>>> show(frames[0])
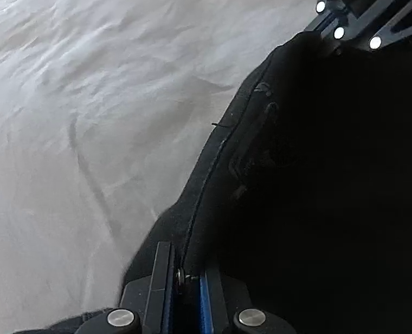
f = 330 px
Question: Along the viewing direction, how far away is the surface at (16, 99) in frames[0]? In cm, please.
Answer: About 26.3 cm.

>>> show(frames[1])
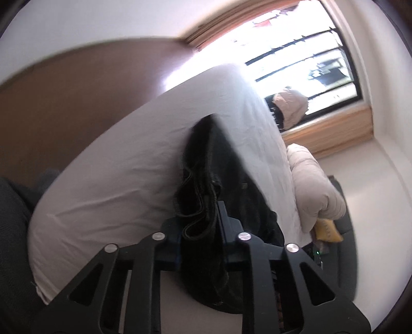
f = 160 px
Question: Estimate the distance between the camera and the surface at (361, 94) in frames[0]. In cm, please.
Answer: About 20.7 cm.

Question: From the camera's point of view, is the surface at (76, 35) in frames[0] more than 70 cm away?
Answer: No.

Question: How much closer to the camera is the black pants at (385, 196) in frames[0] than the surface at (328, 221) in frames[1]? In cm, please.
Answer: 108.0 cm.

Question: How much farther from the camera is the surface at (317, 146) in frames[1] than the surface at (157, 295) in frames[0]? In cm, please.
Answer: 209.3 cm.

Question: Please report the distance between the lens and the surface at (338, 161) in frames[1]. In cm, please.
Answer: About 195.8 cm.

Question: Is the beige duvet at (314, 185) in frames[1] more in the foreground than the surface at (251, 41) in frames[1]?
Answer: Yes.

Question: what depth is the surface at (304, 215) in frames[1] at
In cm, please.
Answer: About 110.2 cm.

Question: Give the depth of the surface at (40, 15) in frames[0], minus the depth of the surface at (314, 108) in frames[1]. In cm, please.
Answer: -175.6 cm.

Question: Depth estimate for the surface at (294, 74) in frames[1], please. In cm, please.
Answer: About 192.8 cm.

